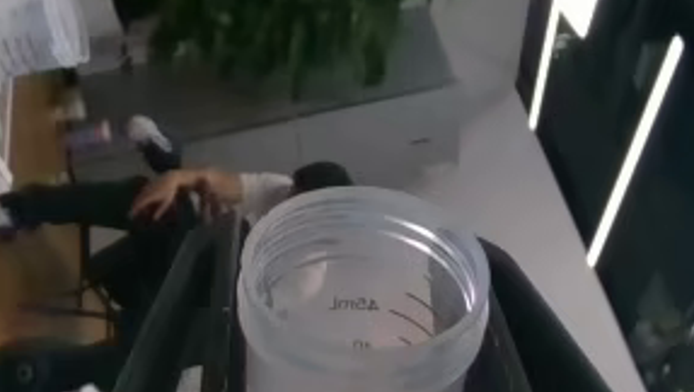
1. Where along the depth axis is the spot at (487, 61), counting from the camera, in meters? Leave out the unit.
4.13
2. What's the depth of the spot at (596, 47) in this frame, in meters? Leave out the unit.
5.28
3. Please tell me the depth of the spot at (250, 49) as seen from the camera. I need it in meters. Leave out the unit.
3.05
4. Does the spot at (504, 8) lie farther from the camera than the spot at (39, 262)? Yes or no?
Yes
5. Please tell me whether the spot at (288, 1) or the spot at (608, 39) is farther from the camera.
spot at (608, 39)
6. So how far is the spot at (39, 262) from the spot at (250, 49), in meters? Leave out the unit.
1.12
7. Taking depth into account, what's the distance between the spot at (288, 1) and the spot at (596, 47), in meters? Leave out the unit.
3.02
